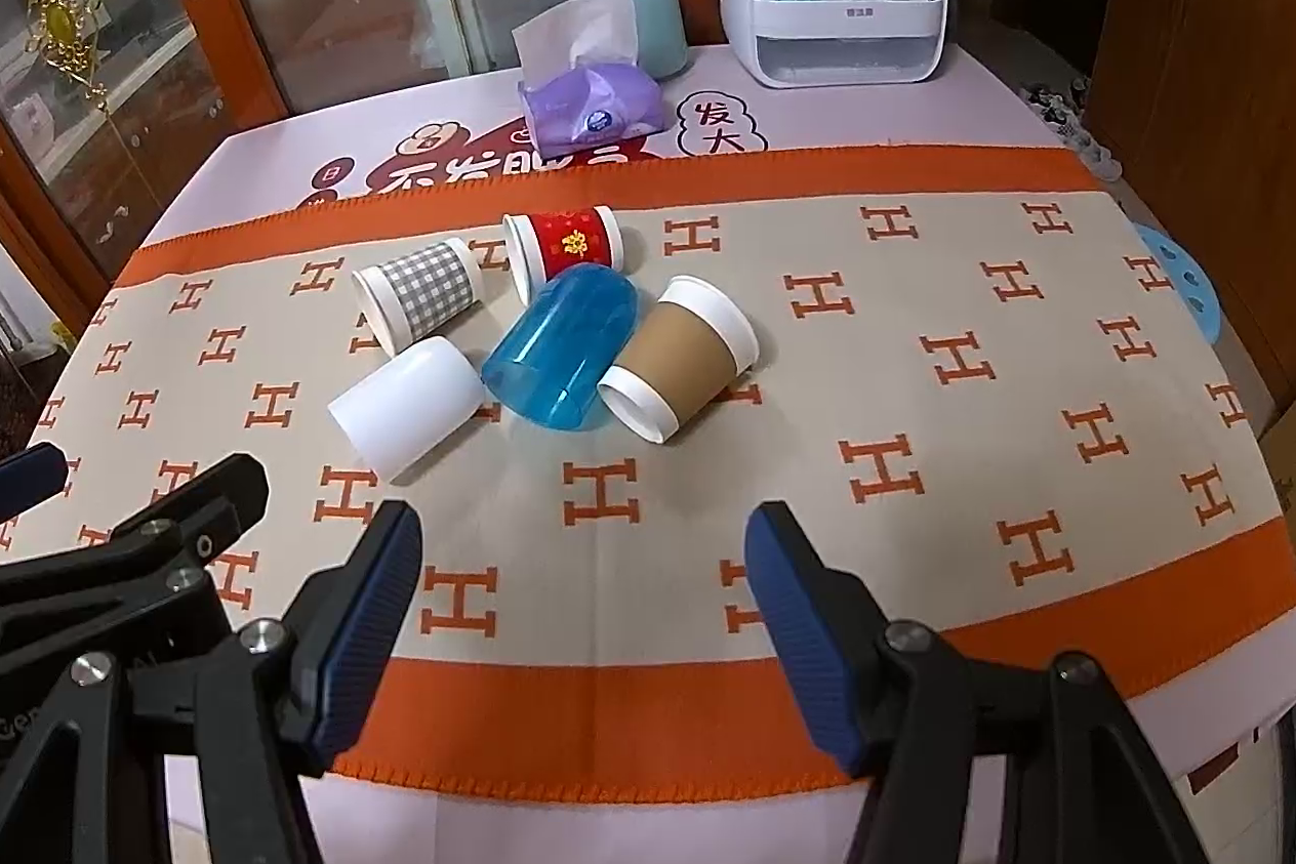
Operator: Which of the white plastic cup at pixel column 423, row 393 or the brown paper cup at pixel column 691, row 346 could be slid right, as the camera sees it, without getting any closer to the other?
Robot: the brown paper cup
Operator: Is the claim 'the purple tissue pack is nearer the camera than the blue plastic cup at pixel column 555, row 356' false?
Robot: yes
Operator: Does the blue plastic cup at pixel column 555, row 356 fail to be farther from the camera than the purple tissue pack?
Robot: yes
Operator: True or false: from the camera, it is false that the white plastic cup at pixel column 423, row 393 is left of the brown paper cup at pixel column 691, row 346?
Robot: false
